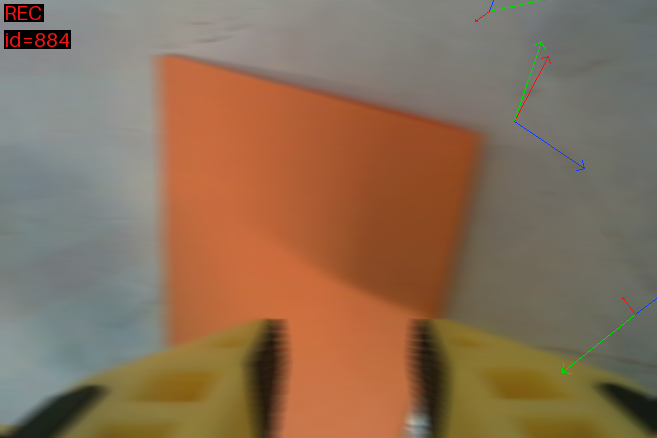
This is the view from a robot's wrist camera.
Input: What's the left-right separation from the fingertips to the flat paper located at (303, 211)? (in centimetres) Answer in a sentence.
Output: I need to move sideways to line up with the flat paper located at (303, 211), and the move is 1.1 cm left.
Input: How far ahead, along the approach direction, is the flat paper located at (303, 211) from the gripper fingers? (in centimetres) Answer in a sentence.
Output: In the pointing direction, the distance still to close between the jaws and the flat paper located at (303, 211) is 2.8 cm.
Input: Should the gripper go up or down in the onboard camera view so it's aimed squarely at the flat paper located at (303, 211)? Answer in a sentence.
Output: From the wrist cam's viewpoint, getting the tool on the flat paper located at (303, 211) means going up.
